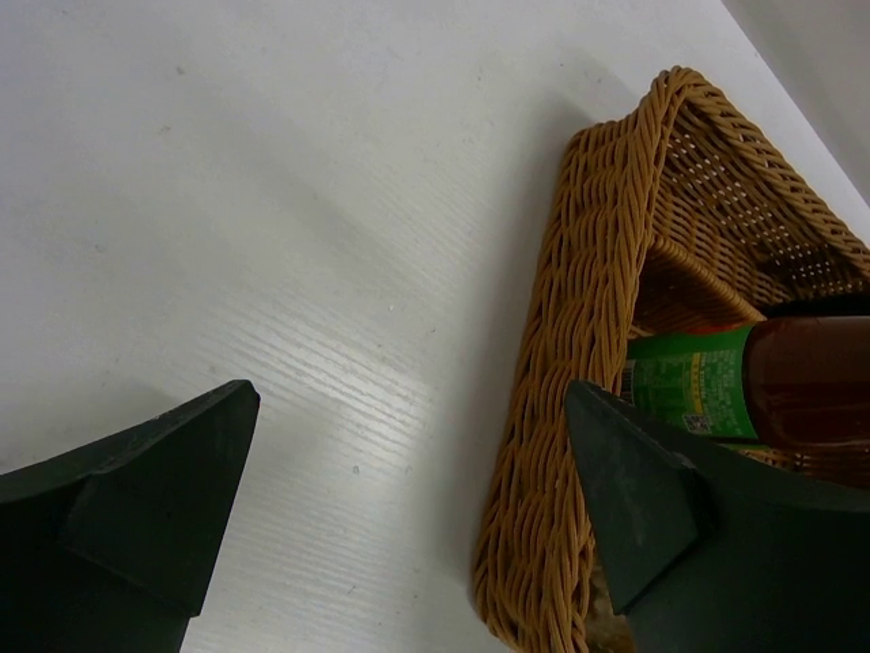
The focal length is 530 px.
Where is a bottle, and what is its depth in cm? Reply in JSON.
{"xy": [783, 381], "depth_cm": 19.1}
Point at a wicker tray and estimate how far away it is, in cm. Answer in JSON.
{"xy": [684, 227], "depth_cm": 33.4}
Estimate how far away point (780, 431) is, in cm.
19.4
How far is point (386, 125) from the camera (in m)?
0.237
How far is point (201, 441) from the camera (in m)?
0.117
